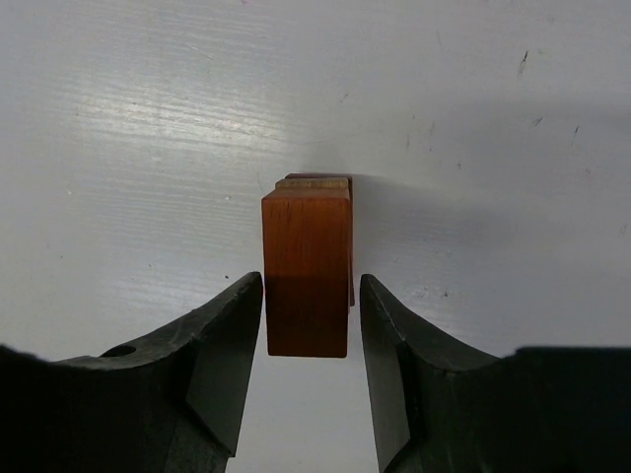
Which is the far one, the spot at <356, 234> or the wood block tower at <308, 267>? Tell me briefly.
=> The spot at <356, 234> is more distant.
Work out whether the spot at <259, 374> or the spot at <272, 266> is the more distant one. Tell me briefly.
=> Probably the spot at <259, 374>.
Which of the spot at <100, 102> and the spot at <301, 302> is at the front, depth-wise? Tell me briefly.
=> It looks like the spot at <301, 302> is nearer.
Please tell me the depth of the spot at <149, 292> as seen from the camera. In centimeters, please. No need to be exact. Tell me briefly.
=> The spot at <149, 292> sits about 22 cm away.
